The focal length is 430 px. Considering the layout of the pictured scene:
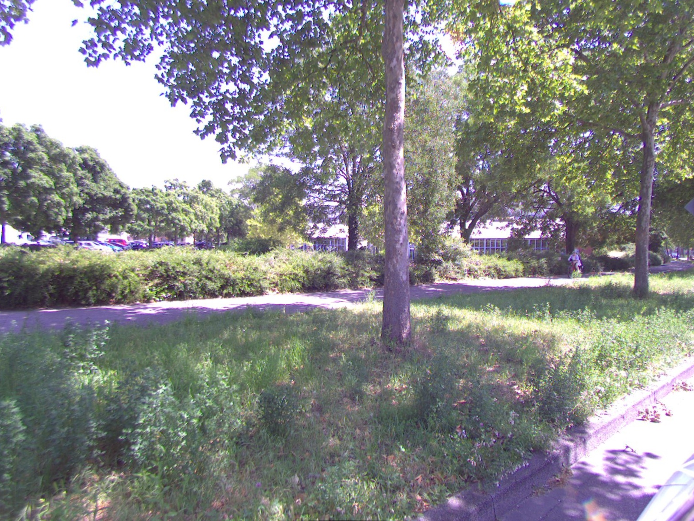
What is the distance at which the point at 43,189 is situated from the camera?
29759 millimetres

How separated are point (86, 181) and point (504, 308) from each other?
36966 mm

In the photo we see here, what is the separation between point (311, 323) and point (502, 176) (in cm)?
1224

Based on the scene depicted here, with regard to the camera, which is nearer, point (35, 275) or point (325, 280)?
point (35, 275)

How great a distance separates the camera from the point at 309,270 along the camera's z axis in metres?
14.2

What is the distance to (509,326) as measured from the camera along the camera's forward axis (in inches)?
303

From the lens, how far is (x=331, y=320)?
8.07 meters

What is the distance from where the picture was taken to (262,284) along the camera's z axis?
12.6m

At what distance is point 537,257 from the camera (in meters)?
26.9

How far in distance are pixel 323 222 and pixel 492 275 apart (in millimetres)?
9458

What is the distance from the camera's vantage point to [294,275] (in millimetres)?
13819

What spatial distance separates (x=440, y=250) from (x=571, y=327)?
1309 cm

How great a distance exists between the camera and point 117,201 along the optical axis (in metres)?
41.0

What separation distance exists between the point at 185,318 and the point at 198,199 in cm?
6043

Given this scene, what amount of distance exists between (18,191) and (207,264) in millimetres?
26808

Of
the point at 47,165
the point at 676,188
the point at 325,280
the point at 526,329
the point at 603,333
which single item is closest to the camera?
the point at 603,333

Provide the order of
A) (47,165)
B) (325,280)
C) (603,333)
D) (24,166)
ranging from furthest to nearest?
(47,165)
(24,166)
(325,280)
(603,333)

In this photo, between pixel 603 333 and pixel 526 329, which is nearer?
pixel 603 333

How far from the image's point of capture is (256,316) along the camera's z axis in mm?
8332

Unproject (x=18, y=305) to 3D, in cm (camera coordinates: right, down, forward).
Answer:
(-724, 96, 946)

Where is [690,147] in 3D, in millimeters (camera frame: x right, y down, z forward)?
(13337, -4219, 16708)

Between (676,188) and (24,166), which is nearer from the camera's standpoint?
(24,166)

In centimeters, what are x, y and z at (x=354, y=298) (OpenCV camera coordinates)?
(22, 105, 1241)
